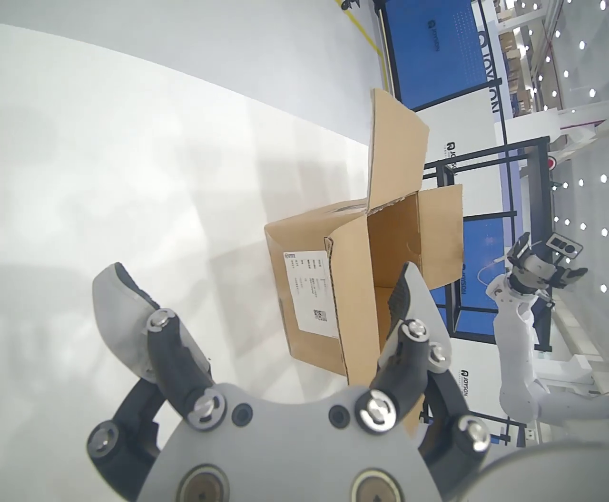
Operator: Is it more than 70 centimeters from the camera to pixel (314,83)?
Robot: Yes.
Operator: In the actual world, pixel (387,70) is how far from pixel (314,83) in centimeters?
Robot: 199.0 centimeters.
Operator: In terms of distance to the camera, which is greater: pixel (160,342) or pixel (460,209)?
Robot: Pixel (460,209).
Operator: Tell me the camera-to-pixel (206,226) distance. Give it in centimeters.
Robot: 28.1 centimeters.
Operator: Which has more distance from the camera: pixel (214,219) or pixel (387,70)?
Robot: Pixel (387,70).
